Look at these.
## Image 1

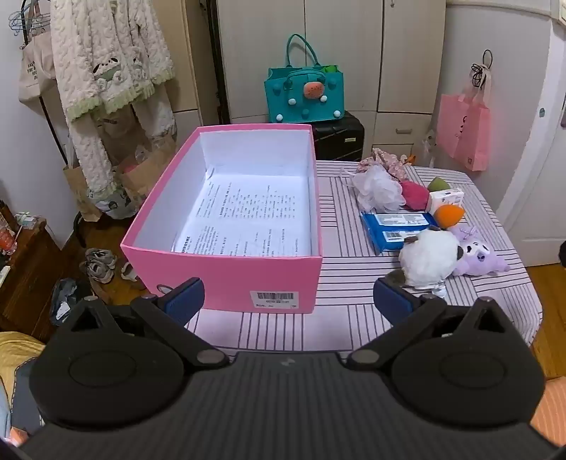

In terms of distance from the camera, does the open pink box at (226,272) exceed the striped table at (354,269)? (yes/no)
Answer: no
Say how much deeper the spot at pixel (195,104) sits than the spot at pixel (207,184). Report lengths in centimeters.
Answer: Approximately 68.1 cm.
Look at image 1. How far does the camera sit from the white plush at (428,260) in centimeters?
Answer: 28.3 cm or so.
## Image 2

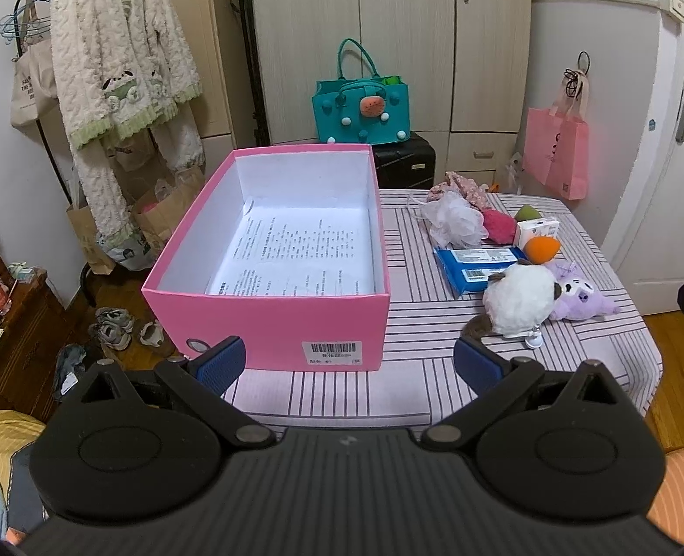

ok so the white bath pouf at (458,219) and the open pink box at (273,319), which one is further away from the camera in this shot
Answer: The white bath pouf lies farther out.
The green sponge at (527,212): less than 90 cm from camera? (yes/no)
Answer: yes
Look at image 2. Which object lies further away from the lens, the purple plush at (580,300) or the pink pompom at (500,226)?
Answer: The pink pompom sits farther back.
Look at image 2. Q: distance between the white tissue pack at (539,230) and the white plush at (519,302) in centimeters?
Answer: The distance is about 17.9 cm.
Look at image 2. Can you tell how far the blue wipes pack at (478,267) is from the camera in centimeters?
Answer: I'd say 37.7 cm.
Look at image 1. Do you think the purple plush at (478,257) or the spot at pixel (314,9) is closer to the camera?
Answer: Looks like the purple plush at (478,257).
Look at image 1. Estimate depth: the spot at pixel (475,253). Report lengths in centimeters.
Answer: Maybe 30.7 cm.
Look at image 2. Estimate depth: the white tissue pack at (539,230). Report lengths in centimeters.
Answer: It's 40.0 cm away.
